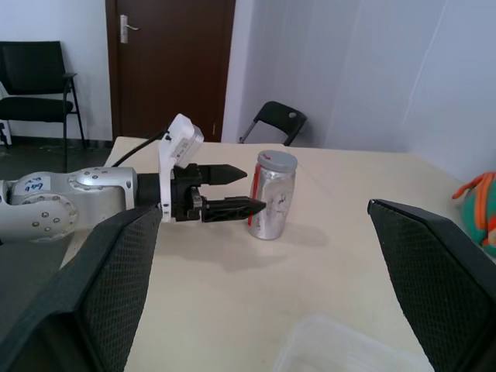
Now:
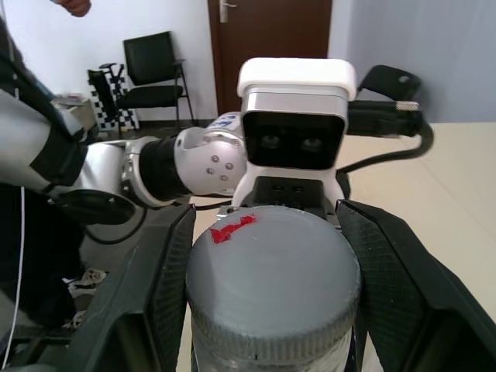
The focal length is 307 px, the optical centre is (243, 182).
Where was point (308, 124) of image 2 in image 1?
moved
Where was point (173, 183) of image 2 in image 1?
moved
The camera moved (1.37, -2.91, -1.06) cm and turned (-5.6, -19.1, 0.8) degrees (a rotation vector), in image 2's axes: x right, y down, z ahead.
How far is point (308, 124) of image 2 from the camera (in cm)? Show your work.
Same point in image 1: it moved, so can't triangulate
Depth by eye ≈ 12.6 cm
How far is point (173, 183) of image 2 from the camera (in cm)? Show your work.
Same point in image 1: it moved, so can't triangulate
Depth by eye ≈ 26.1 cm
